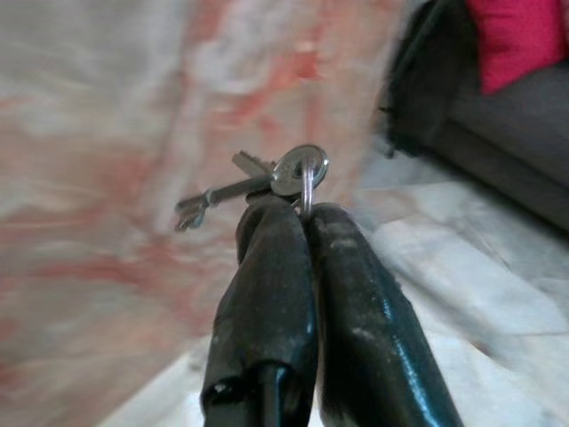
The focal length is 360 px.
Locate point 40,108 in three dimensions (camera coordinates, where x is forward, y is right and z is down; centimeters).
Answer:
(21.3, -14.2, -5.8)

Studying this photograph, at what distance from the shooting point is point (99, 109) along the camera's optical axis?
23.9 cm

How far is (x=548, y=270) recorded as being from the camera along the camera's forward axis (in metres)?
1.00

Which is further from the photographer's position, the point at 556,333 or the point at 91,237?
the point at 556,333

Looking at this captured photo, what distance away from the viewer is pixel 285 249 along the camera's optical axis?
65mm

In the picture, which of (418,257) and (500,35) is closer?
(500,35)

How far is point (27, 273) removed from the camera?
0.27 metres

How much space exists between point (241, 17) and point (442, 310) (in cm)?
86.3

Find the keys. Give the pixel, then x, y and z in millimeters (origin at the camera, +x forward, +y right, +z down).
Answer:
(259, 182), at (112, -6, -7)

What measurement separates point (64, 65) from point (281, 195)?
7.34 inches

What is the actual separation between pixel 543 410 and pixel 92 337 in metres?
0.94

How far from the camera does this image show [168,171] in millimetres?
315

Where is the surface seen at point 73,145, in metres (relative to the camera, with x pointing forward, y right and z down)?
(0.240, -0.138, -0.041)

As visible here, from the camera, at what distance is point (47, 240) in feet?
0.87

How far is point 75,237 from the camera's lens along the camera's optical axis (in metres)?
0.28

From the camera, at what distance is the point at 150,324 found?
1.418 ft

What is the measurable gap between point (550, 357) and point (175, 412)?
87.3cm
